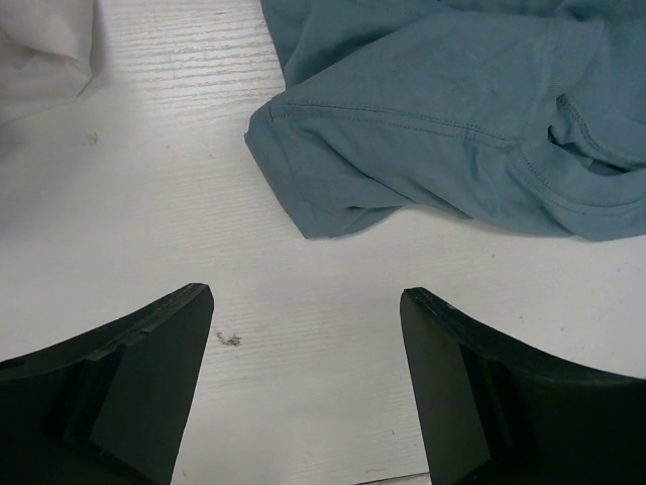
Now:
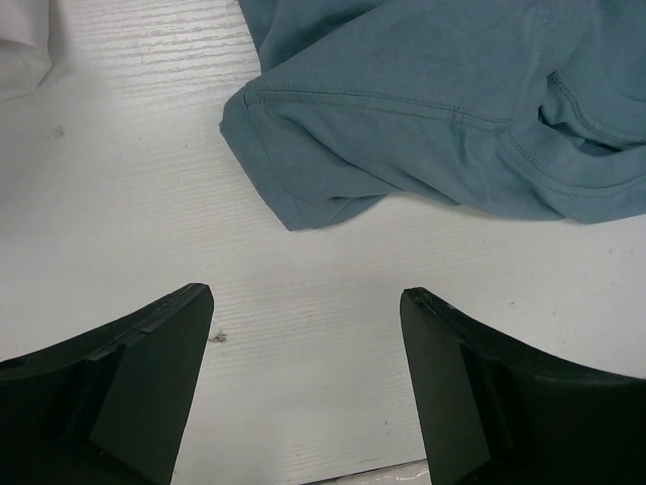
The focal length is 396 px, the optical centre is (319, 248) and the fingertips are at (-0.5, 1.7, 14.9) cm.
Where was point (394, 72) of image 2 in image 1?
[411, 90]
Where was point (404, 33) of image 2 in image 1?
[421, 55]
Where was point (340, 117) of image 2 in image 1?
[359, 131]
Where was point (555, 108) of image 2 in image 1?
[564, 129]
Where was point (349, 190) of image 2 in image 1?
[365, 201]
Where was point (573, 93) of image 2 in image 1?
[582, 115]
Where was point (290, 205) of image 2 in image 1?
[307, 214]
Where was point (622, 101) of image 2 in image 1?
[629, 124]
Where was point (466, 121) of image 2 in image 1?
[478, 138]
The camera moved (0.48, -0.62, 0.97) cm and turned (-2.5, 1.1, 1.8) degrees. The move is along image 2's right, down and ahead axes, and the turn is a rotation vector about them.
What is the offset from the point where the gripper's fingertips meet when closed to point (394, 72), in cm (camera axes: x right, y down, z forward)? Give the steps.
Match in image 1: (411, 90)
Lens distortion: small
Corrected for the turn = (411, 90) rotated by (2.5, -1.1, -1.8) degrees = (399, 68)
Disparity in x = 399 - 394 = 5 px, too small to triangulate
Estimated depth ~ 19.8 cm
Right of the camera = (x - centre x) * depth / focal length = (394 - 319) * 19.8 / 396 = 3.8 cm
Down from the camera = (y - centre y) * depth / focal length = (72 - 248) * 19.8 / 396 = -8.8 cm
Offset = (right, down, depth) - fingertips = (3.8, -8.8, 19.8) - (-0.5, 1.7, 14.9) = (4.3, -10.5, 4.9) cm
Between the fingers? no
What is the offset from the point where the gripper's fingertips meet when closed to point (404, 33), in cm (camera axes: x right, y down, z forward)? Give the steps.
Match in image 1: (421, 55)
Lens distortion: small
Corrected for the turn = (421, 55) rotated by (2.5, -1.1, -1.8) degrees = (409, 31)
Disparity in x = 409 - 404 = 5 px, too small to triangulate
Estimated depth ~ 19.5 cm
Right of the camera = (x - centre x) * depth / focal length = (404 - 319) * 19.5 / 396 = 4.2 cm
Down from the camera = (y - centre y) * depth / focal length = (33 - 248) * 19.5 / 396 = -10.6 cm
Offset = (right, down, depth) - fingertips = (4.2, -10.6, 19.5) - (-0.5, 1.7, 14.9) = (4.7, -12.3, 4.6) cm
Between the fingers? no
